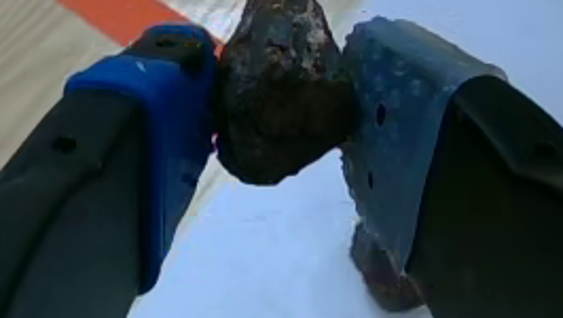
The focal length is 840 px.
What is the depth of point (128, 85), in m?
0.104
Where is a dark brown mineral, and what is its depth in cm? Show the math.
Position in the image: (284, 87)
Edges: (216, 76), (348, 76)
Apparent span = 348 - 216 = 132 px
Actual span ≈ 1.9 cm
Distance from the camera = focal length × actual span / apparent span = 840 × 1.9 / 132 = 12.1 cm
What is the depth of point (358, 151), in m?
0.128
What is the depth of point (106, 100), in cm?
10.2
